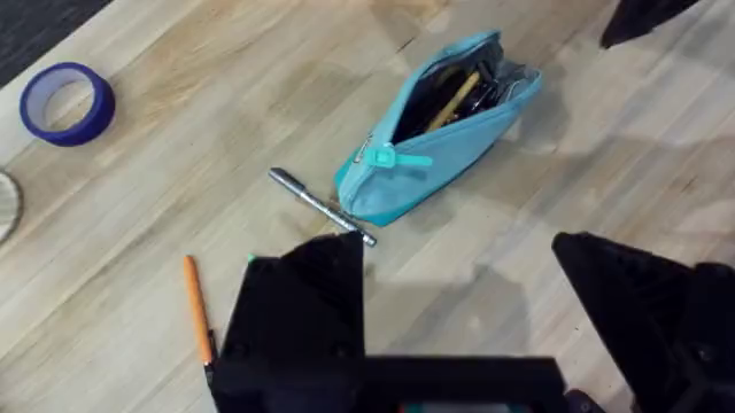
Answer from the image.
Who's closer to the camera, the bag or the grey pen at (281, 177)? the bag
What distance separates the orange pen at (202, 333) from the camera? 0.42 metres
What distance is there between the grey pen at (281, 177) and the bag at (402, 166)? 0.14 metres
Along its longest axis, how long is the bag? 0.23 metres
